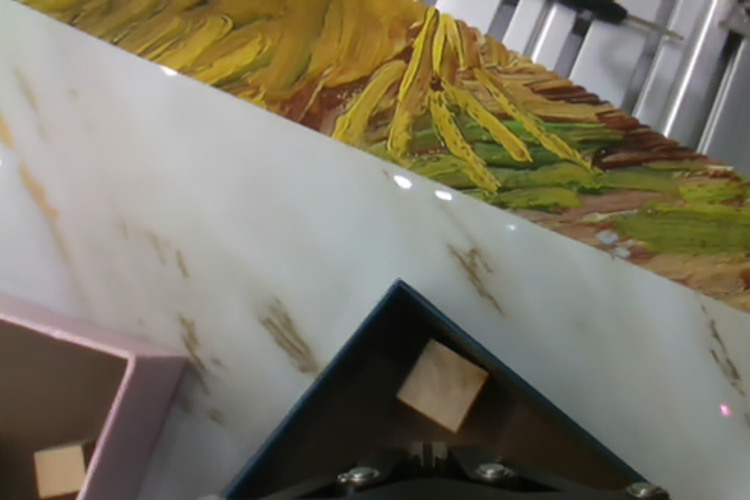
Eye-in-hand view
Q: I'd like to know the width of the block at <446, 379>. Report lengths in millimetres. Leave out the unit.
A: 29
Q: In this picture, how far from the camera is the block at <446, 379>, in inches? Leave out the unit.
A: 11.9
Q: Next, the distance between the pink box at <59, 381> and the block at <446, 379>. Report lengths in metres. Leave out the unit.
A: 0.177
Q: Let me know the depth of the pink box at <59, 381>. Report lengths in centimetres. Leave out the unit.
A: 31.4
